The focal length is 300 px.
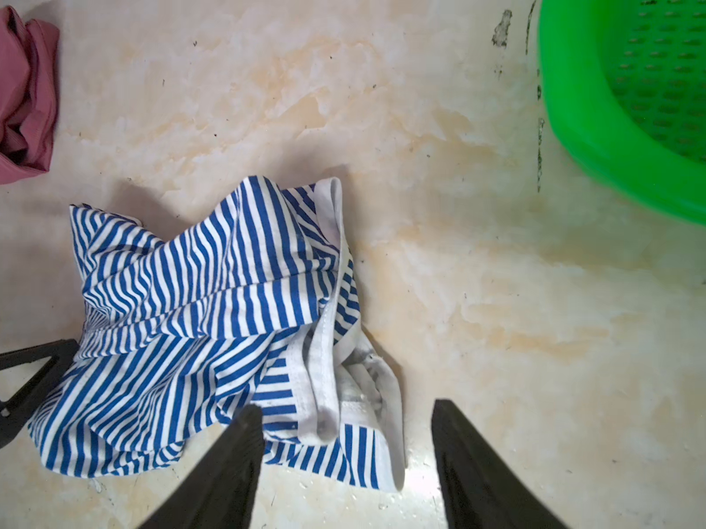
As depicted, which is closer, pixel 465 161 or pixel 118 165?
pixel 465 161

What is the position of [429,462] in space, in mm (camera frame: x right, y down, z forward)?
(49, 120, 196)

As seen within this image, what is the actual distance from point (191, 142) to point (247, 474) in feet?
0.90

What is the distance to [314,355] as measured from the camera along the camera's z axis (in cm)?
18.3

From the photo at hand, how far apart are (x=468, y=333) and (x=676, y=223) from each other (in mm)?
119

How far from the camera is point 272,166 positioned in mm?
240

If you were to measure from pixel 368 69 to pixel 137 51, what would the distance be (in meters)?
0.26

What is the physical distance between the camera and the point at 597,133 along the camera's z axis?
9.3cm

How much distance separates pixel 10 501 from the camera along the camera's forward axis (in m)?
0.34

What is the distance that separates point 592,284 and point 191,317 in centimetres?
24.8

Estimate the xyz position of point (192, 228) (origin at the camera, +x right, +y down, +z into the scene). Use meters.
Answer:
(-0.113, -0.024, 0.205)

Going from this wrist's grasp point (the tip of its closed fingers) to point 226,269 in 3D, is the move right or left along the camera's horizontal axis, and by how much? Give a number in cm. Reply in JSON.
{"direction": "left", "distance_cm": 7.9}

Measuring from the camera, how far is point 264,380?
19.2cm

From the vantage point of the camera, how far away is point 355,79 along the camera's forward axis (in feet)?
0.72

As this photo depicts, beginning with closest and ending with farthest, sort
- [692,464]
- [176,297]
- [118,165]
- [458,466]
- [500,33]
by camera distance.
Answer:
1. [458,466]
2. [692,464]
3. [500,33]
4. [176,297]
5. [118,165]

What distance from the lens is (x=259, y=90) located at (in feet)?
0.81

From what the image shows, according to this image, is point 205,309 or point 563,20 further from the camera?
point 205,309

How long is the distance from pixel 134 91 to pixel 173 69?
0.179ft

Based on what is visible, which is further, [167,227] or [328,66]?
[167,227]

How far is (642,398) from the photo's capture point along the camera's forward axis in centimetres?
16.3

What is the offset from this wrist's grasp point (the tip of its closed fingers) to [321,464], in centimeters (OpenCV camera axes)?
(-1.9, 8.3, 11.5)

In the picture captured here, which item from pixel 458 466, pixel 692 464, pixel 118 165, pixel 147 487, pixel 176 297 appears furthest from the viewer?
pixel 118 165

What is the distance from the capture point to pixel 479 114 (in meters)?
0.19

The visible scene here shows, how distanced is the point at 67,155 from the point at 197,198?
204 mm

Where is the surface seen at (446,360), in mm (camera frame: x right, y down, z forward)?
(60, 58, 194)

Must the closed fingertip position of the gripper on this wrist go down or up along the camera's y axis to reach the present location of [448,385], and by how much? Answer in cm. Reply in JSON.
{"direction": "down", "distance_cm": 2.4}

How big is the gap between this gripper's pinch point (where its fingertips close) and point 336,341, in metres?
0.09
